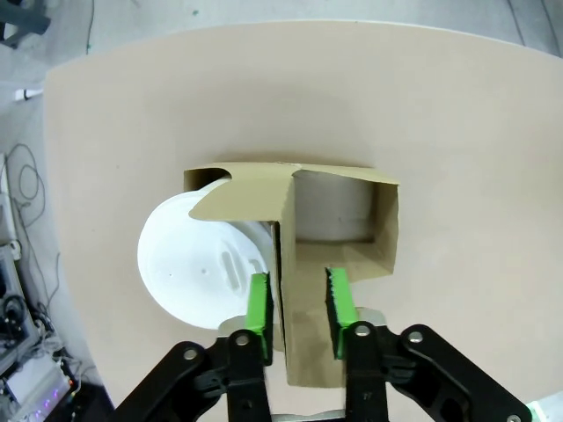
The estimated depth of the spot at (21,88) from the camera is 1175 mm.
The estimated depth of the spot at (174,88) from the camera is 328 mm.
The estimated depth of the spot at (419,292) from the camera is 360 mm.
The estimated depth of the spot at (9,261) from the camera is 1373 mm.
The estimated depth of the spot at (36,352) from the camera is 1462 mm.
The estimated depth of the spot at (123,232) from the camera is 371 mm.
